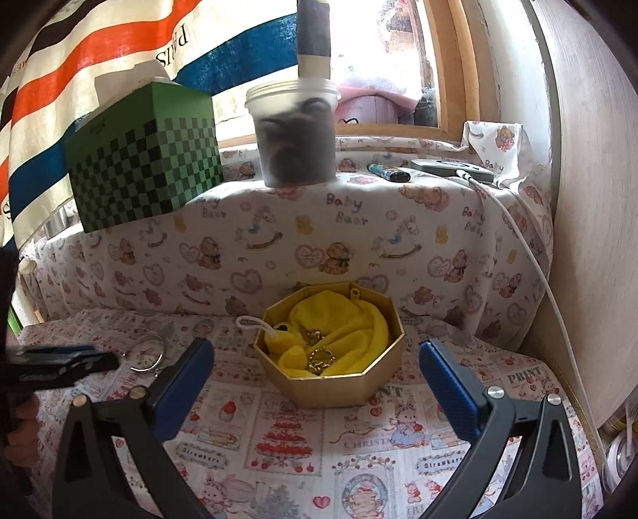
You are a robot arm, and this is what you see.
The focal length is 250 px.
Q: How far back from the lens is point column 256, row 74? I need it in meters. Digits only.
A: 0.204
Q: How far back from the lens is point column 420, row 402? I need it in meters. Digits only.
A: 0.161
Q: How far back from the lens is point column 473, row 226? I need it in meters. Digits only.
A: 0.207
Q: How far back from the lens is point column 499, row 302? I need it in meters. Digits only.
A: 0.247
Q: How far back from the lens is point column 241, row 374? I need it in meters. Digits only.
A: 0.202
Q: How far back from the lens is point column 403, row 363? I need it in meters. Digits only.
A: 0.203
